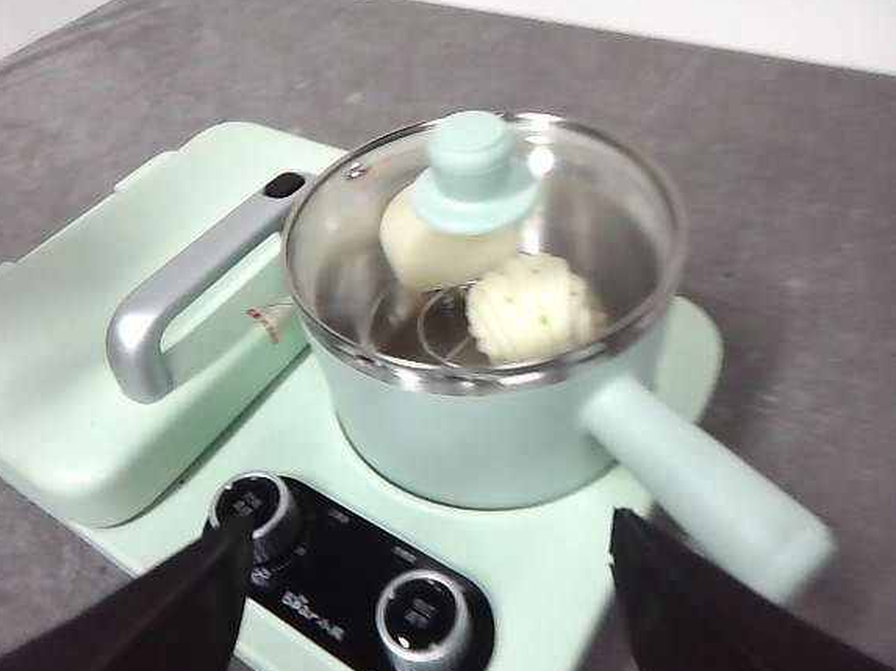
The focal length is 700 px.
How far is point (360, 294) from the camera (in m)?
0.325
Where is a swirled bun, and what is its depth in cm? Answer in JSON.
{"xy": [537, 310], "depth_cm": 28.3}
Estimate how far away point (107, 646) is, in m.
0.080
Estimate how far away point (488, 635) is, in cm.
25.9
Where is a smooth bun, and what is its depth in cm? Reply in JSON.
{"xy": [424, 244], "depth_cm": 32.3}
